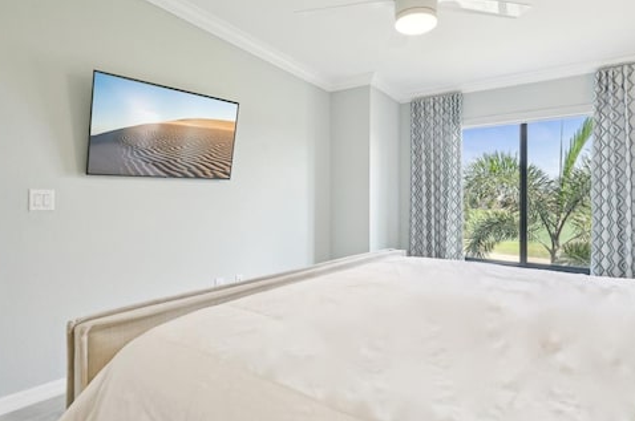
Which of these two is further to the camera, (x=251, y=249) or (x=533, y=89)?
(x=533, y=89)

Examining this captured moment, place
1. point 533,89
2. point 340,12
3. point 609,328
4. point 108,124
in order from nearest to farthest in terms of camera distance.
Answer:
point 609,328, point 108,124, point 340,12, point 533,89

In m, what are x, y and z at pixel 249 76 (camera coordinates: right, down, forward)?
(-0.63, -1.22, 3.37)

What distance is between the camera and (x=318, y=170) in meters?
4.30

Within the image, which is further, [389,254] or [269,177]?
[269,177]

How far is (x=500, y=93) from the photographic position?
14.1ft

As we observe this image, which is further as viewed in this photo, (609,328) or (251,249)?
(251,249)

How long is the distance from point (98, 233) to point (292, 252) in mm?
1989

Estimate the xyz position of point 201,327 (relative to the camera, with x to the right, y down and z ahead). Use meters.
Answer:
(-0.33, 0.33, 1.09)

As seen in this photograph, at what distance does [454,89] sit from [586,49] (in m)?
1.32

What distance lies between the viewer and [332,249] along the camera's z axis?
4.47 metres

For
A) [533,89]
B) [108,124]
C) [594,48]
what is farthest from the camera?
[533,89]

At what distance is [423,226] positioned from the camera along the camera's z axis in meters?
4.64

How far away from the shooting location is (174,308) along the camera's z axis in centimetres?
130

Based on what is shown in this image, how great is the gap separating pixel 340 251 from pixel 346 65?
2.04 meters

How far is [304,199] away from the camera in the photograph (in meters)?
4.11

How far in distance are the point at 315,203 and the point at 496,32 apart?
2345mm

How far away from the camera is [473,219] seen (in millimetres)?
4731

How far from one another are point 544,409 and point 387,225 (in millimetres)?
3874

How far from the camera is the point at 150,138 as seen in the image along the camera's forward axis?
99.3 inches

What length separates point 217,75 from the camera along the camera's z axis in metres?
3.07

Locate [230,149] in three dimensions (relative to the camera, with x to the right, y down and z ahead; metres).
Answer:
(-0.73, -0.51, 3.10)

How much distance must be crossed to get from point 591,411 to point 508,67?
393cm
